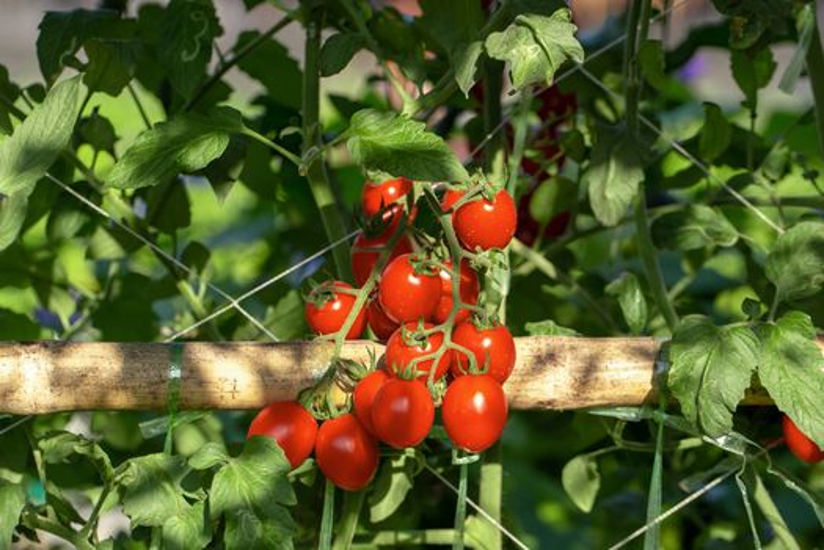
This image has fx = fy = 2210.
What is the depth value of the cluster of tomatoes? (in cm) Leave out the unit. Answer: 96.3
What is the depth value of the green leaf at (175, 148)? (in cm) Leave out the unit. Answer: 98.7
What is the depth value of the green stem at (314, 140)? (in cm) Leave out the unit. Answer: 107.8
What is the depth value of the ripe tomato at (474, 412)? (in cm) Leave out the unit. Answer: 96.7
What is the depth value of the point at (57, 190)? (in cm) Leave out the unit. Answer: 123.0
